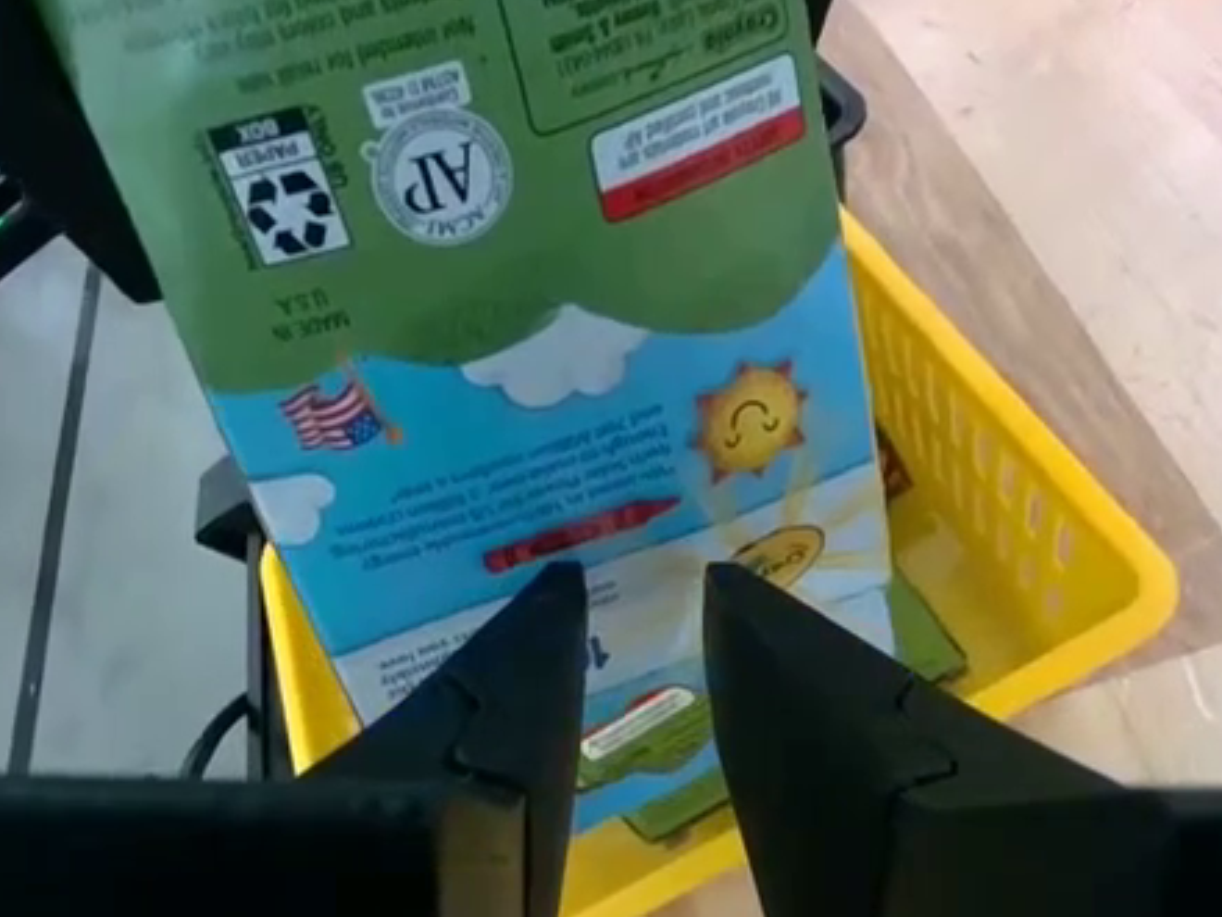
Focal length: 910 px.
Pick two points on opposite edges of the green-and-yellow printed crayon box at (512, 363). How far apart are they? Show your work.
Real size ≈ 6.9 cm
Opposite edges: (216, 412), (852, 308)
Apparent size = √((852 − 216)² + (412 − 308)²) = 644 px
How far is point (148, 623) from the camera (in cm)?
158.9
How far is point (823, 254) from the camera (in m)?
0.098
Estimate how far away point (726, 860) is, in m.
0.137
